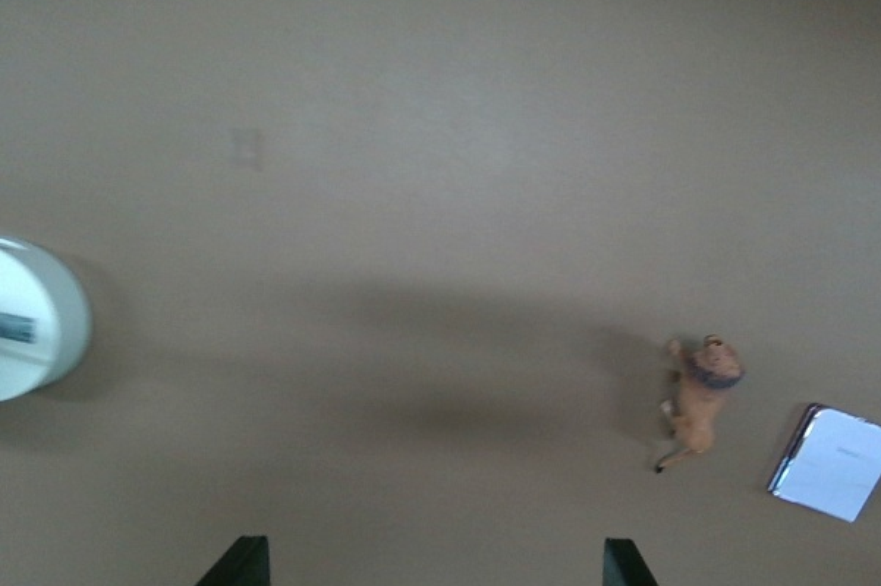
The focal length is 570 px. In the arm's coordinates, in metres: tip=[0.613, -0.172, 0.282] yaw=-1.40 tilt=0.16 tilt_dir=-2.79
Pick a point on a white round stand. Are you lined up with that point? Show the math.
White round stand: pixel (44, 303)
Going straight down, the gripper lands at: (449, 326)
Error right in the picture ≈ -0.282 m
Error up in the picture ≈ 0.031 m
Picture right, in the arm's axes = (cos(yaw), sin(yaw)) = (cos(-1.40), sin(-1.40)) = (0.170, -0.985)
Picture up, in the arm's axes = (-sin(yaw), cos(yaw)) = (0.985, 0.170)
Move = error right × picture right + error up × picture up = -0.282 × (0.170, -0.985) + 0.031 × (0.985, 0.170) = (-0.017, 0.283) m
Goal = tip + move = (0.613, -0.172) + (-0.017, 0.283) = (0.596, 0.111) m
Distance to move = √((-0.017)² + 0.283²) = 0.284 m
Lined up (within 0.02 m)? 0.284 ≥ 0.02, so no
